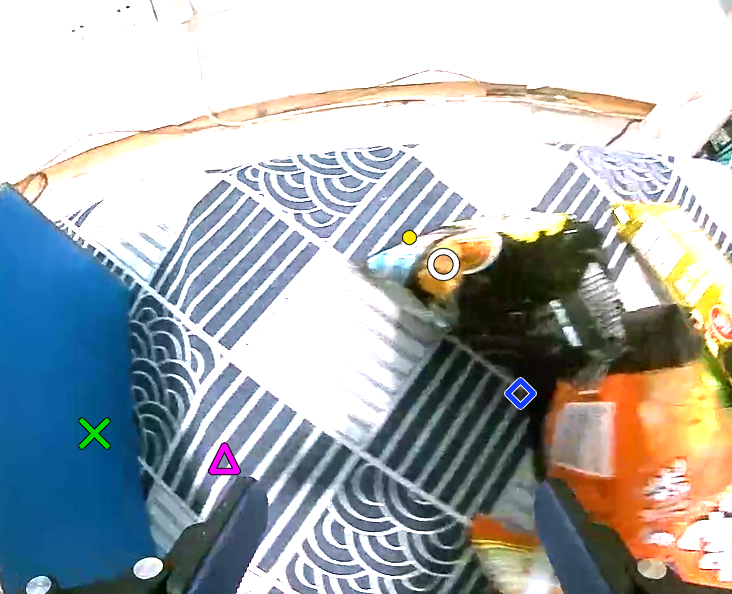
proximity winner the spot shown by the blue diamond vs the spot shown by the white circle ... The spot shown by the white circle.
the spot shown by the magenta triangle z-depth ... 7 in.
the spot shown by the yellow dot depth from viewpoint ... 9 in.
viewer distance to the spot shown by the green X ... 6 in.
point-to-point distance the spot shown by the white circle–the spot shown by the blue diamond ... 4 in.
